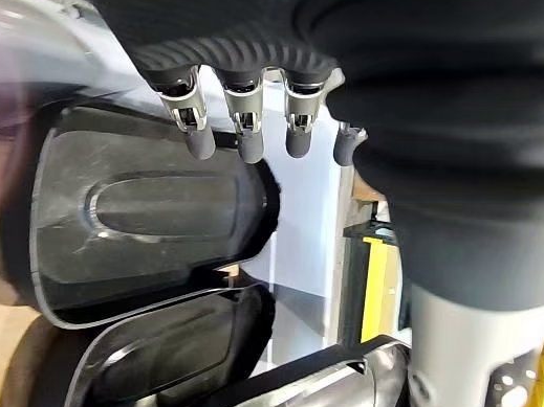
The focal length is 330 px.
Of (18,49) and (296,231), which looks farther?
(296,231)

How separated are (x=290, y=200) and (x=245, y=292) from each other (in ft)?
0.488

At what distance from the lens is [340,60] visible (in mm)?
64

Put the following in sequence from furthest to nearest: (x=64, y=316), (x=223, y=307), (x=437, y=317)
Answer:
(x=223, y=307)
(x=64, y=316)
(x=437, y=317)

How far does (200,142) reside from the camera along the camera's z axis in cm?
16.9

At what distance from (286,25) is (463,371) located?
0.251ft

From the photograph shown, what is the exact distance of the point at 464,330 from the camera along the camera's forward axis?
60mm

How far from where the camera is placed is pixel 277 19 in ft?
0.218

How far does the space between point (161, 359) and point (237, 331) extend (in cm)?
12.7

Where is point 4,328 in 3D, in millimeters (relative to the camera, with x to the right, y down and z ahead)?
(-166, 78, 198)

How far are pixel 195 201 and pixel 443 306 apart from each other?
30.1 cm

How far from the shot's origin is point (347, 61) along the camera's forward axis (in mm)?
62

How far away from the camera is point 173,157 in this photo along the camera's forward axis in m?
0.309

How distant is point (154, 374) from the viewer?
30.0cm

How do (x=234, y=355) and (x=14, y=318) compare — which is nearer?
(x=14, y=318)

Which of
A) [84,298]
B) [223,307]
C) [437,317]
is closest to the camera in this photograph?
[437,317]

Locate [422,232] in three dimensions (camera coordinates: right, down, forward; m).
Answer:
(0.027, 0.005, 0.060)

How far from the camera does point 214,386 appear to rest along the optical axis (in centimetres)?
37.4

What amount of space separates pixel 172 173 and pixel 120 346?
6.23 inches

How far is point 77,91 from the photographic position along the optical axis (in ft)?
0.678

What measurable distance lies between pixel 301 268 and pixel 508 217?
1.477 feet

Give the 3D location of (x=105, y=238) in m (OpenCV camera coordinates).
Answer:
(-0.129, 0.027, 0.251)

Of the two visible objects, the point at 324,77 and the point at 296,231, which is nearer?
the point at 324,77
